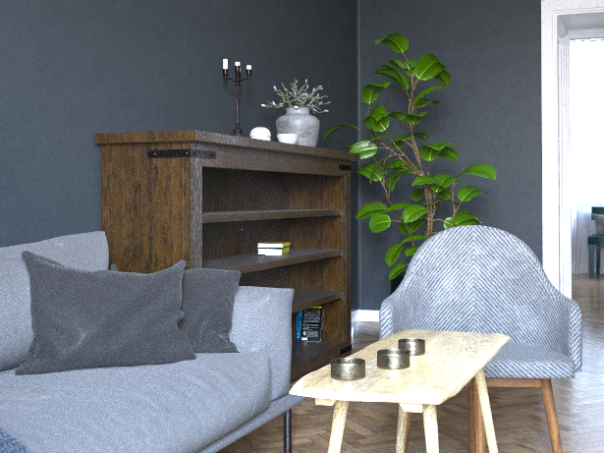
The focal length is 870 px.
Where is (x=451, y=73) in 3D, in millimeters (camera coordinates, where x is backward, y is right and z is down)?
(-6190, 1076, -1105)

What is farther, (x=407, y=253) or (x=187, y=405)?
(x=407, y=253)

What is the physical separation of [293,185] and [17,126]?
7.47 feet

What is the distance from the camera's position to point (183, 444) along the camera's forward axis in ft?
7.44

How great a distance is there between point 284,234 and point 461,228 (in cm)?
215

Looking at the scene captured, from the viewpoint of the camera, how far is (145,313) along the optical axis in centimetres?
263

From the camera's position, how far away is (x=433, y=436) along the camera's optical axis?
1.73 m

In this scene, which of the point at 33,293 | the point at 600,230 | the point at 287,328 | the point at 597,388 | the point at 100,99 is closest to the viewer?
the point at 33,293

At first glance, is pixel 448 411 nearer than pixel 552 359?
No

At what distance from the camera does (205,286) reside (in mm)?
2912

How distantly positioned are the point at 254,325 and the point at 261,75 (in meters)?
2.30

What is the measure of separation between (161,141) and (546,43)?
136 inches

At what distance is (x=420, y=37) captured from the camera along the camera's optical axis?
6.27 meters

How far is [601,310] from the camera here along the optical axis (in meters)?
6.91

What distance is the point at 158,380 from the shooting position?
2465 millimetres

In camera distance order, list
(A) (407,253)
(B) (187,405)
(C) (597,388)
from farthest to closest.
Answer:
(A) (407,253) > (C) (597,388) > (B) (187,405)

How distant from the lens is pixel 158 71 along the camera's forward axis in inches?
155

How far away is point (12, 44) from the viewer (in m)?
3.07

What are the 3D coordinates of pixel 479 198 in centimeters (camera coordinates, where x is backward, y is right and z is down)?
(-614, 127, -20)

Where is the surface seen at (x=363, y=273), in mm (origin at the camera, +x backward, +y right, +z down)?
(-6494, 463, 350)

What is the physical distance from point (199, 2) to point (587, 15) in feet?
10.5

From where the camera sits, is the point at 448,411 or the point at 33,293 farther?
the point at 448,411

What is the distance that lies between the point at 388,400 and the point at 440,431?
1857mm
